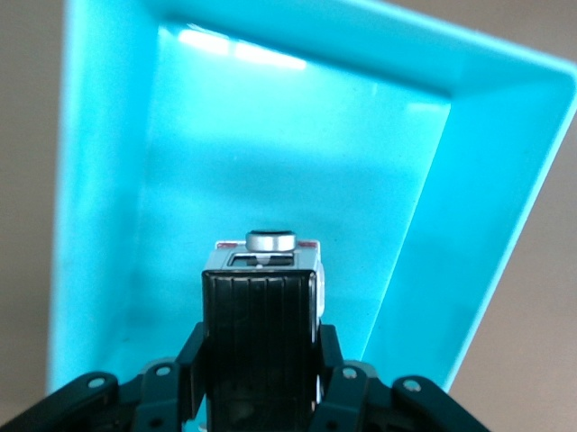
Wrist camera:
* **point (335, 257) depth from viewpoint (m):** 0.303
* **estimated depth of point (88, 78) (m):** 0.155
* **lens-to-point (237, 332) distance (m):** 0.140
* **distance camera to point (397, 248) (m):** 0.308
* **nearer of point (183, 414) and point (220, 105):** point (183, 414)
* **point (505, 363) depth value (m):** 0.368
